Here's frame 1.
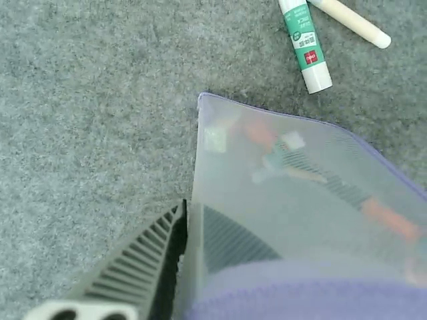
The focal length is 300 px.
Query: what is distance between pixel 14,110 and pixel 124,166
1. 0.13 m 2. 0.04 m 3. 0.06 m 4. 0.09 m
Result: 4
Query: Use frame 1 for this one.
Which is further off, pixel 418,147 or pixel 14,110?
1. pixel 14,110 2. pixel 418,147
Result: 2
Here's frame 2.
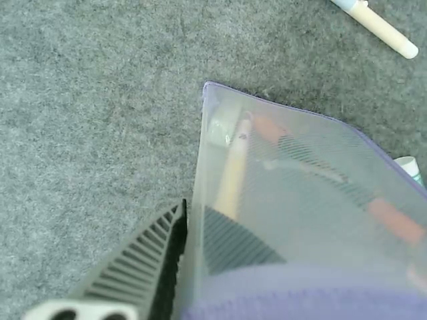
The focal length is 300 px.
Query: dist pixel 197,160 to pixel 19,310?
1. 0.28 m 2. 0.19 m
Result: 2
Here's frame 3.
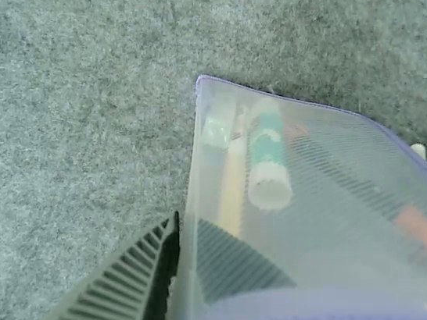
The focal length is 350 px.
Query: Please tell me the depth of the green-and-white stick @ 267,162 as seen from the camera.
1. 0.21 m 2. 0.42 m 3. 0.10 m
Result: 1
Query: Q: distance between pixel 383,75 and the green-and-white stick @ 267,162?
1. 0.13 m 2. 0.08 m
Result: 1
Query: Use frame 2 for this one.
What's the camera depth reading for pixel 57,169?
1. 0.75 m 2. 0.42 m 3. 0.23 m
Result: 3
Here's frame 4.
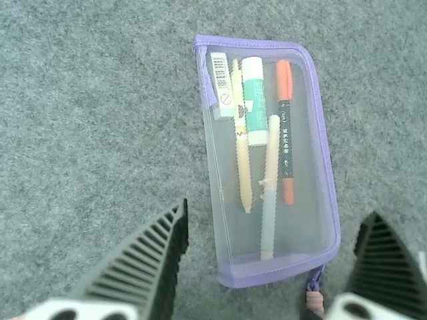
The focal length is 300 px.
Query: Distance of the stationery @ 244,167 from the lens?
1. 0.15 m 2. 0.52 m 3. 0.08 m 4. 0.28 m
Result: 4
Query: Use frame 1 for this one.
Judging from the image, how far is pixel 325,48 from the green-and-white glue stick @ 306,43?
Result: 0.03 m
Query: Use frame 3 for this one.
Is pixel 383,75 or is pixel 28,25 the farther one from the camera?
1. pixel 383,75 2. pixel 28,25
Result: 1
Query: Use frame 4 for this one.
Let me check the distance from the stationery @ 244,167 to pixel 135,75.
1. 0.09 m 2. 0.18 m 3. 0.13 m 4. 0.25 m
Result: 3
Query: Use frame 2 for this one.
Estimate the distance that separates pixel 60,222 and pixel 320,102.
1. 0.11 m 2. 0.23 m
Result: 2
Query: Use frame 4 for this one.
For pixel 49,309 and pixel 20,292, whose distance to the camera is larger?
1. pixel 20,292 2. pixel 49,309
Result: 1
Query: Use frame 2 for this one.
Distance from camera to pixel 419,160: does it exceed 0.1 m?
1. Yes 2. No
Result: 1
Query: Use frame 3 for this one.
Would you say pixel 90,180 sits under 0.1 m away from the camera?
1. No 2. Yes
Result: 1
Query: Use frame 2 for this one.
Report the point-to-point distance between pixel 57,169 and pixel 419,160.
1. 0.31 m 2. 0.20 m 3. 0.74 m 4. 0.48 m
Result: 1
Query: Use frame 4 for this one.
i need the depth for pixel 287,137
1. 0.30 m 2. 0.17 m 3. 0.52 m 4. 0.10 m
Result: 1
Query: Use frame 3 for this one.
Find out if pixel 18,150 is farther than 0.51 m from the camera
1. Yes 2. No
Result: 2
